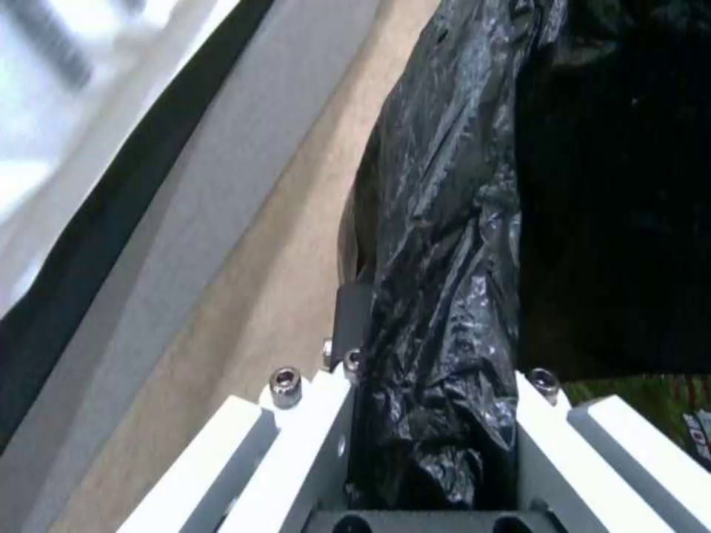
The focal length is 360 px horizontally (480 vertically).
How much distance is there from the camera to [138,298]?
0.42 metres

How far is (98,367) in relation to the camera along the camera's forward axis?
0.40m

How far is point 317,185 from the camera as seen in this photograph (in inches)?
22.89

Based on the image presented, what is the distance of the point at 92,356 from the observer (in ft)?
1.28

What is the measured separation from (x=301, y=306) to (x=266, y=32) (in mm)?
268

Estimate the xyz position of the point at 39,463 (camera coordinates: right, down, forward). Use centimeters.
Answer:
(-33.6, 15.4, 37.7)

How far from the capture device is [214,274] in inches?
20.76

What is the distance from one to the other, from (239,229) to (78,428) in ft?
0.87

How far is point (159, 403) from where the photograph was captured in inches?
18.34

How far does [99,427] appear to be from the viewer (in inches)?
17.01

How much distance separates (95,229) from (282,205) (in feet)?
1.01

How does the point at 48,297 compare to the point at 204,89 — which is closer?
the point at 48,297

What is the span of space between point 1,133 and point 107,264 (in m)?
0.15

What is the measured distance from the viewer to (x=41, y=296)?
25.5 cm

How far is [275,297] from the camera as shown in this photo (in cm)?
51.1

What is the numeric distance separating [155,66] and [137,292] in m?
0.25

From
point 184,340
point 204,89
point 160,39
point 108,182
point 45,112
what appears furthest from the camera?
point 184,340

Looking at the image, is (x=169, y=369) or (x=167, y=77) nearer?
(x=167, y=77)

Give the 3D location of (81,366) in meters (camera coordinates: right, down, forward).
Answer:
(-0.295, 0.078, 0.382)

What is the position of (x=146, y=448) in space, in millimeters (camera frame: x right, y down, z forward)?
(-263, 168, 446)

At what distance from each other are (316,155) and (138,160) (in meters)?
0.33

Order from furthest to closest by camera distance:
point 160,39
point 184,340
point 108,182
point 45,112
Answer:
point 184,340
point 108,182
point 160,39
point 45,112

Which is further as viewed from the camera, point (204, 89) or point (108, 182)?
point (204, 89)
